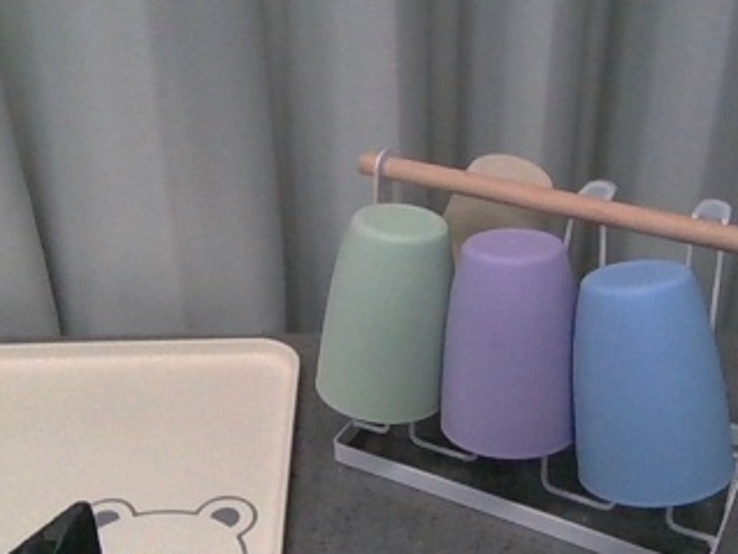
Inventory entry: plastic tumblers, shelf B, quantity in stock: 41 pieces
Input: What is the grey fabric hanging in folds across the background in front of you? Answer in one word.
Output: Curtain
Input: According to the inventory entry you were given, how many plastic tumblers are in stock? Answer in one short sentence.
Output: There are 41 pieces in stock.
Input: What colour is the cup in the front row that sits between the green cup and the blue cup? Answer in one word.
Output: Purple
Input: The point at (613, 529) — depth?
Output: ~19.7 in
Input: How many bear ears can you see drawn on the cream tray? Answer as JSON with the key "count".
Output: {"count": 2}
